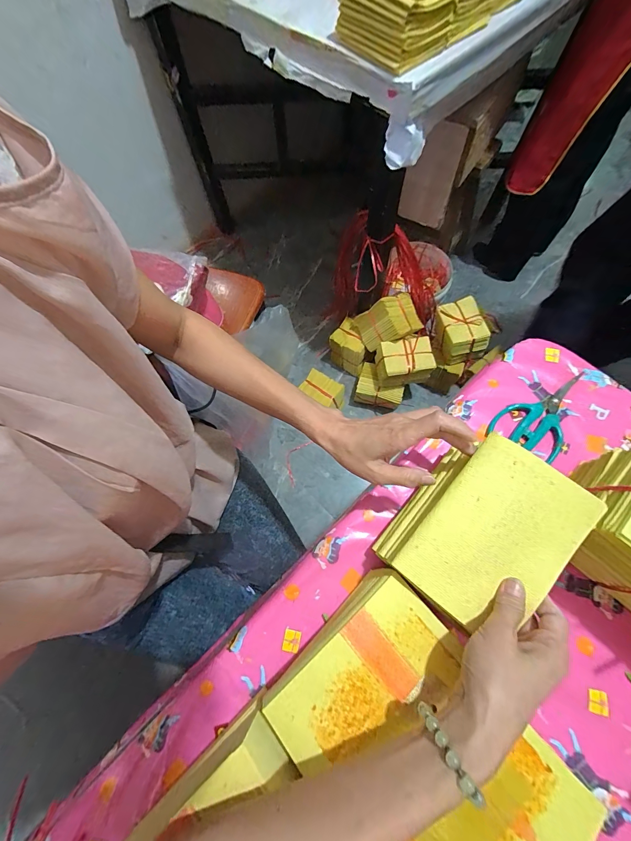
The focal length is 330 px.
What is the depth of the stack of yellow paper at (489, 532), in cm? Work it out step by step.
Opposite edges: (544, 461), (431, 604)
Real span ≈ 18.0 cm
Span in the image = √((544 - 431)² + (604 - 461)²) = 182 px
Distance from the camera = focal length × real span / span in the image = 330 × 18.0 / 182 = 32.6 cm
